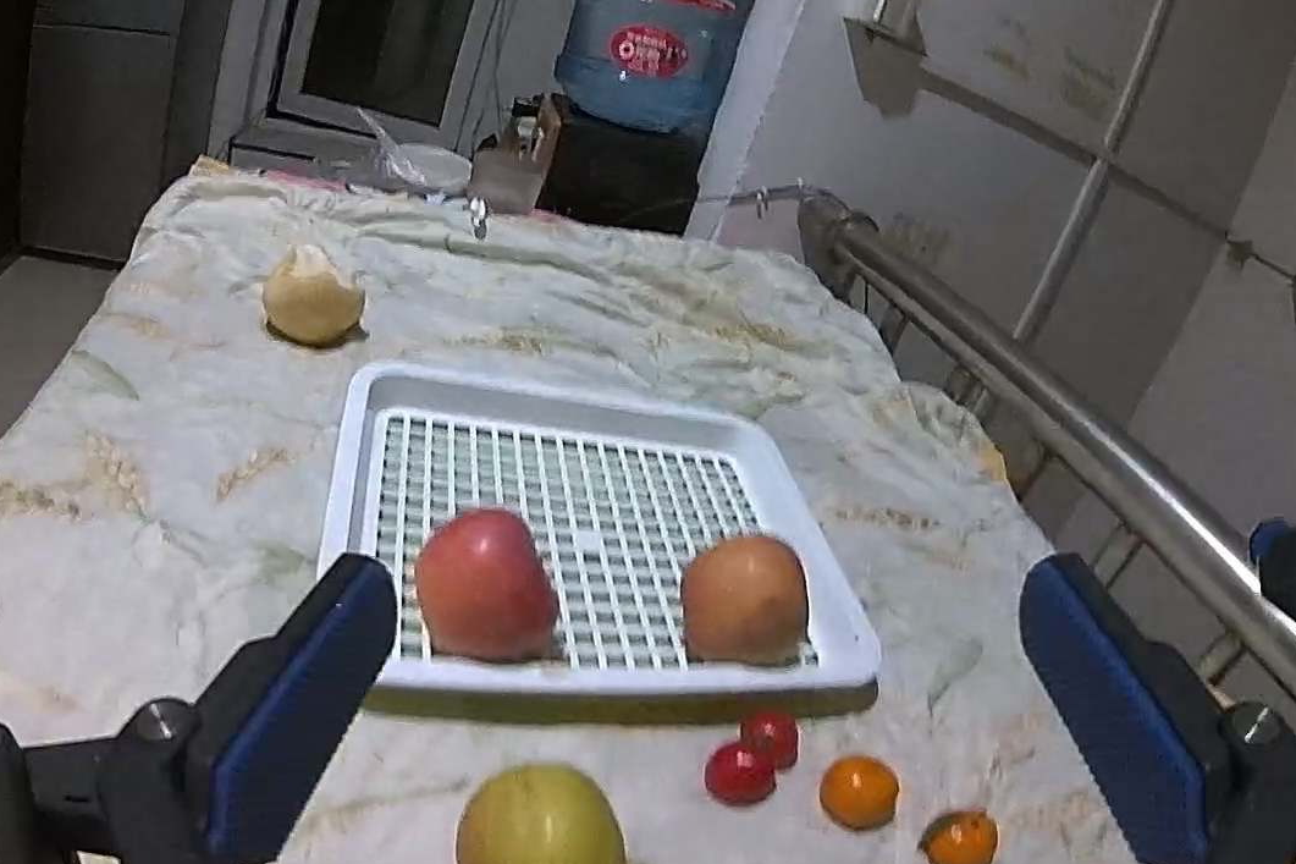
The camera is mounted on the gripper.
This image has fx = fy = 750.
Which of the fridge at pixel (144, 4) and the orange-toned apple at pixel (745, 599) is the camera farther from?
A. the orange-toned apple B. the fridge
B
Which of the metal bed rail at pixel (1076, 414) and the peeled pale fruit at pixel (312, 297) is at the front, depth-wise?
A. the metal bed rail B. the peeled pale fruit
B
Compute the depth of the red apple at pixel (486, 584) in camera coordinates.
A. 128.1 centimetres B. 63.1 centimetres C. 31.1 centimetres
C
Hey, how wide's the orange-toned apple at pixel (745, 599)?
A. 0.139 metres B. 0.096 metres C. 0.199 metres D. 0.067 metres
D
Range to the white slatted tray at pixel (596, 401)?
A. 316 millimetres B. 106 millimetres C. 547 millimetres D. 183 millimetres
C
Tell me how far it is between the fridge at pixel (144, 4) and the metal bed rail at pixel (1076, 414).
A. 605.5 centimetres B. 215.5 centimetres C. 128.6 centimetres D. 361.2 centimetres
B
